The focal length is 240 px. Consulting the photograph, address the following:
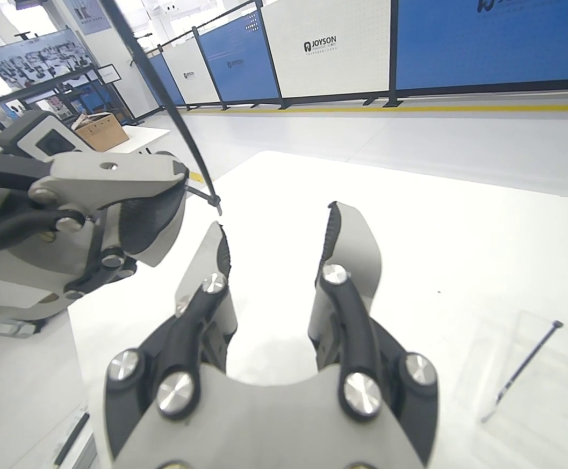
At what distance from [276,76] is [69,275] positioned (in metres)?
3.003

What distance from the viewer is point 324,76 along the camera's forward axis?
2.211 meters

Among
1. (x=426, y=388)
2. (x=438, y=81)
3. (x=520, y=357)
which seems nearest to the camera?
(x=426, y=388)

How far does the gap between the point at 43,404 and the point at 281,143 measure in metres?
2.150

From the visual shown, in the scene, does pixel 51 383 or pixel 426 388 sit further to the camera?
pixel 51 383

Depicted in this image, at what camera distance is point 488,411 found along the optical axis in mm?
199

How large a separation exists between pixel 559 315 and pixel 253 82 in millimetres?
3276

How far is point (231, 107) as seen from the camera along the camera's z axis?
339.7cm

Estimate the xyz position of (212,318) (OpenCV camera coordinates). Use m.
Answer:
(-0.023, 0.026, 0.079)

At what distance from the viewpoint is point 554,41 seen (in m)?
1.236

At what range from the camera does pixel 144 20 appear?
3.801m

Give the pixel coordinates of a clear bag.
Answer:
[548, 412]

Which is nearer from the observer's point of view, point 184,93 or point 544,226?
point 544,226

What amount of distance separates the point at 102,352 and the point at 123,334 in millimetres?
31

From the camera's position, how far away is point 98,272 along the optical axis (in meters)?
0.124

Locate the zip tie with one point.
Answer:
[156, 79]

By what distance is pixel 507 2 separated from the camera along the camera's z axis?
1245 mm

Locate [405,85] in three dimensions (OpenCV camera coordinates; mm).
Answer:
(1004, -1234, 1873)

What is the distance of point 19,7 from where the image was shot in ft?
9.268
